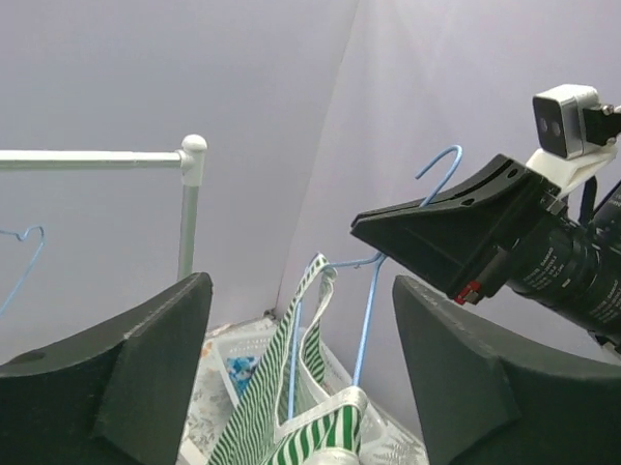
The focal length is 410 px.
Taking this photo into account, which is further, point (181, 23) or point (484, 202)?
point (181, 23)

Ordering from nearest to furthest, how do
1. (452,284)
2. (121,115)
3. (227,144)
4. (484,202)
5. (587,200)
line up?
(484,202) < (452,284) < (587,200) < (121,115) < (227,144)

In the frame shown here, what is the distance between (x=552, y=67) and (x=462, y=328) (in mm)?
782

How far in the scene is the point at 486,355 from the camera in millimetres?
76

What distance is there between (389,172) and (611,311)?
0.681 metres

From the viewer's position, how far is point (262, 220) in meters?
1.044

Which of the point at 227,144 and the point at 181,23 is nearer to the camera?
the point at 181,23

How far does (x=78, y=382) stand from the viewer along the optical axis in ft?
0.214

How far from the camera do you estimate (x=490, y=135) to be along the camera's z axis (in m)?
0.778

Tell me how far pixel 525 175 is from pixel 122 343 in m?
0.256

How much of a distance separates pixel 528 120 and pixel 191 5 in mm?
627

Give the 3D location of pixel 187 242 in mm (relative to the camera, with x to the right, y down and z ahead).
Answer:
(-173, 15, 567)

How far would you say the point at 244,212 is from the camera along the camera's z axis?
988 millimetres

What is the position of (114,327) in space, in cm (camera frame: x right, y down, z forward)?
(-4.5, 2.2, 9.2)

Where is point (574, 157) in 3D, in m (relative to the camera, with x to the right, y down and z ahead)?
(0.172, -0.049, 0.265)

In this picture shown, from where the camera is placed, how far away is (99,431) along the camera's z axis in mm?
72

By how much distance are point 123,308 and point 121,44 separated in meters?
0.517

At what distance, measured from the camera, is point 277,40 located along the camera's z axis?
33.22 inches

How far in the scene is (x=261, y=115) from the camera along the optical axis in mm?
897

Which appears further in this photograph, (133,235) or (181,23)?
(133,235)

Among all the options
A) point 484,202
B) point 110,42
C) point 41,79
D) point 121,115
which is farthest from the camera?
point 121,115

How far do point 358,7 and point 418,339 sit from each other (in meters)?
1.003

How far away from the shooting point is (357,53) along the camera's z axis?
962 mm
